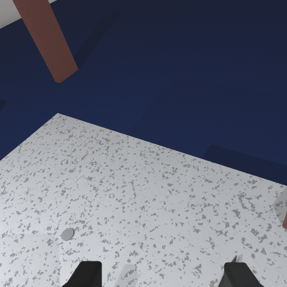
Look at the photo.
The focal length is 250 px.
> Would the coin at (67, 234) be more than 10 inches from the camera in this shot? Answer yes or no.
yes
> Which is closer: the point at (21, 96), the point at (31, 222)?
point at (31, 222)
> The point at (276, 38) nearer to the lens than the point at (174, 42)? Answer yes or no.
yes
> need distance the point at (276, 38) to the coin at (67, 234)
Use inches. Round it. Digits only.
95
> is the camera less than 30 inches away from the point at (51, 163)
Answer yes or no.
yes
